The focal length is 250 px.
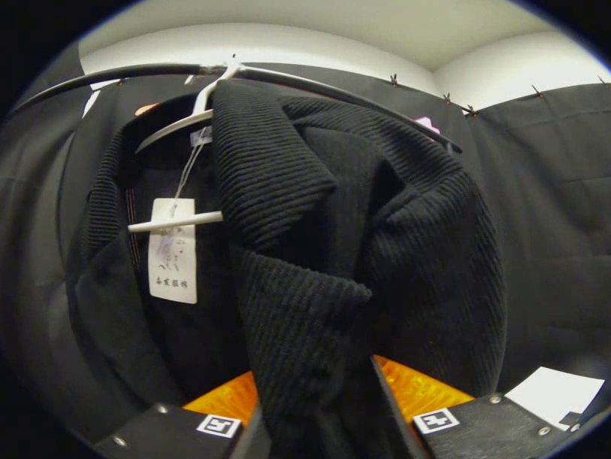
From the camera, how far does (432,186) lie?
116 millimetres

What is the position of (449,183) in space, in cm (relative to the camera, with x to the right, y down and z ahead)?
(7.7, -3.0, 11.2)

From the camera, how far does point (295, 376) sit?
0.254 feet

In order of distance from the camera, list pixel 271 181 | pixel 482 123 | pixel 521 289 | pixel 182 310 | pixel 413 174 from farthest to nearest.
pixel 482 123 → pixel 521 289 → pixel 182 310 → pixel 413 174 → pixel 271 181

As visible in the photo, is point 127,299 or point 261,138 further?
point 127,299

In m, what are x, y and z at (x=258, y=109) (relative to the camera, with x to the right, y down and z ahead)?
(-0.031, -0.086, 0.133)

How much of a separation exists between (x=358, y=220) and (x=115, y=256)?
0.597 ft

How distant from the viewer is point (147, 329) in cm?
15.8

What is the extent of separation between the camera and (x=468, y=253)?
4.28 inches

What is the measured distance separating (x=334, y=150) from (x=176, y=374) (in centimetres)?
24.7

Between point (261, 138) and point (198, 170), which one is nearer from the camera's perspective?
point (261, 138)

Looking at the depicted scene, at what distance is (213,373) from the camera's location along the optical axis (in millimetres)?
171

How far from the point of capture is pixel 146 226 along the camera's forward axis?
17.4 centimetres

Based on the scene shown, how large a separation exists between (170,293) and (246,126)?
16.4 cm

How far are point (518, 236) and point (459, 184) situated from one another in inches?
46.18

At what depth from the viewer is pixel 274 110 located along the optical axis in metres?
0.135

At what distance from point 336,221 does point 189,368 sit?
0.202 metres

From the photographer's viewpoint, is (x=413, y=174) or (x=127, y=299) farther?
(x=127, y=299)

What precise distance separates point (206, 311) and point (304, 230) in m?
0.140

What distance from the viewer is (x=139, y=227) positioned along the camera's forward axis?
17.3cm

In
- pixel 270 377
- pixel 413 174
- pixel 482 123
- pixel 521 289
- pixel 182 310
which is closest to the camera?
pixel 270 377

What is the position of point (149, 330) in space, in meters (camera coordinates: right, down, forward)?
(-0.140, 0.096, 0.161)

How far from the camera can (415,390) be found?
0.073 m
